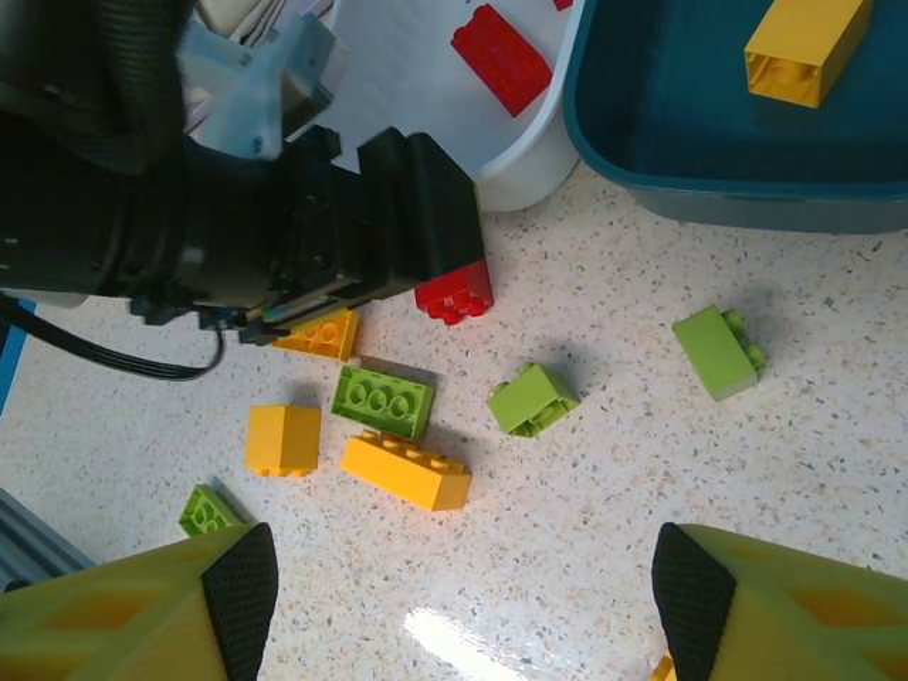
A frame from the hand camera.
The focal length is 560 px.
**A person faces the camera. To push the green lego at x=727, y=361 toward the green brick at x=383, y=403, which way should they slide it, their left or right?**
Right

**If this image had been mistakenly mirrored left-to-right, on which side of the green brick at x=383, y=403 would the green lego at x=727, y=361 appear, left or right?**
Left

